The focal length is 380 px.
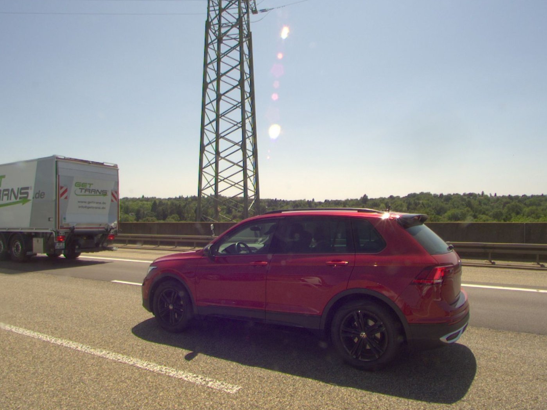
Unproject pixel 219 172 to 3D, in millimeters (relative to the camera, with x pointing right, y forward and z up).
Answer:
(-7488, 53439, 4367)

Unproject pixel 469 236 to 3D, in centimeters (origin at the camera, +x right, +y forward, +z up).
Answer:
(725, 1454, -113)

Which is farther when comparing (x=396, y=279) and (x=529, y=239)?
(x=529, y=239)

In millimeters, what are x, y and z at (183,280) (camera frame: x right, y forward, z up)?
(-1204, 5025, -963)

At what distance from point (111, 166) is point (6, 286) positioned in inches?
269

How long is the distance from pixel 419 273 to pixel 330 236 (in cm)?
102

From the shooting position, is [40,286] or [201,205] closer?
[40,286]

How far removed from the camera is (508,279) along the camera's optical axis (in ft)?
34.6

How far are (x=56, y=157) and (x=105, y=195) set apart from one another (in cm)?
227

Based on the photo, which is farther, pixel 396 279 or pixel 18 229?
pixel 18 229

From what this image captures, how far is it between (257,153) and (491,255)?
134 ft

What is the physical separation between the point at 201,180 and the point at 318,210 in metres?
44.4

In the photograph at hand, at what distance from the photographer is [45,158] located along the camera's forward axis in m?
13.0

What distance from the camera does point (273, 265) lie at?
4420 millimetres

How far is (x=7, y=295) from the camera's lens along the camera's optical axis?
298 inches

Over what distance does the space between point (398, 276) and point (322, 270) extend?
0.79m

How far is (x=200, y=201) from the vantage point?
4772cm

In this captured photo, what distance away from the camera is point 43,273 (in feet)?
35.7

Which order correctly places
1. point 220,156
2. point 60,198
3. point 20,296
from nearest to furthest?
point 20,296 → point 60,198 → point 220,156

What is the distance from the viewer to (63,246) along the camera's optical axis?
42.6ft

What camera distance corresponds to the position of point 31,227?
1344cm

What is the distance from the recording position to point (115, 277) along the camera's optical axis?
10.1 m

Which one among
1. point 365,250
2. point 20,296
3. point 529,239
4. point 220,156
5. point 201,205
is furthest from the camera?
point 220,156
